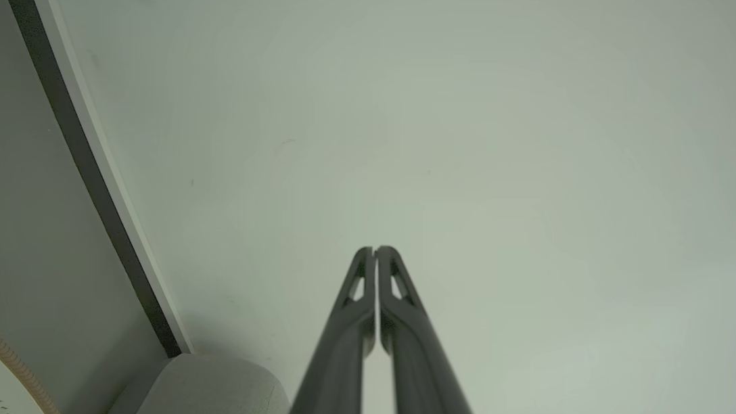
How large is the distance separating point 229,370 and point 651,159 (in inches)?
34.17

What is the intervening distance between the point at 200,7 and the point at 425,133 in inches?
14.37

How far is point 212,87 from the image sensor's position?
1.667ft

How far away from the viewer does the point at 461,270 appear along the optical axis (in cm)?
66.5

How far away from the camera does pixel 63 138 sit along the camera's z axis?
1.766 feet

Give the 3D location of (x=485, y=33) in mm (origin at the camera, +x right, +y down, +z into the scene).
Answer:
(164, -242, 471)

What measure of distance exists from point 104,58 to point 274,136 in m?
0.270

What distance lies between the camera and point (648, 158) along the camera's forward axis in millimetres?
546

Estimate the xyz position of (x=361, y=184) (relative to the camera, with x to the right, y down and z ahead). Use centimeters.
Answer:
(-1.1, -3.9, 57.9)

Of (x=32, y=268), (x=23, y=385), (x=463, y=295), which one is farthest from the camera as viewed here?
(x=463, y=295)

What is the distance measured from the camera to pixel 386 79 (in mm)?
501

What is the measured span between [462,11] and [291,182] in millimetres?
363

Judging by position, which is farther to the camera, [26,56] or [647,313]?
[647,313]

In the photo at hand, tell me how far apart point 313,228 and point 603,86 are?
524 mm

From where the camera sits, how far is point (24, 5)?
44.7cm

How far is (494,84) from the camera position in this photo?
1.647 feet

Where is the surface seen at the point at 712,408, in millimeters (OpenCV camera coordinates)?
(1039, 603, 884)

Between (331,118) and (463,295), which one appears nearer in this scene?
(331,118)

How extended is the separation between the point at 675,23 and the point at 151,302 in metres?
1.062

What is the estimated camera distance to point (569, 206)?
0.593m

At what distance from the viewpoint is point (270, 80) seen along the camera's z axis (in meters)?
0.502

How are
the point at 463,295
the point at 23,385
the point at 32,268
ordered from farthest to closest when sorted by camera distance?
1. the point at 463,295
2. the point at 32,268
3. the point at 23,385
